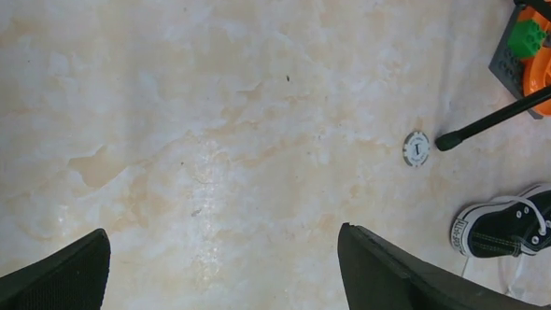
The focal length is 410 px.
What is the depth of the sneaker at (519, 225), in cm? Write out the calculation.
Physical size ≈ 7.8 cm
Opposite edges: (511, 196), (529, 255)
Size in the image = √((529 − 511)² + (255 − 196)²) = 62 px
Distance from the camera = focal length × physical size / size in the image = 410 × 7.8 / 62 = 51.6 cm
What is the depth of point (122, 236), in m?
0.33
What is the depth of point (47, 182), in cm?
29.7
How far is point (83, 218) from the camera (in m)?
0.31
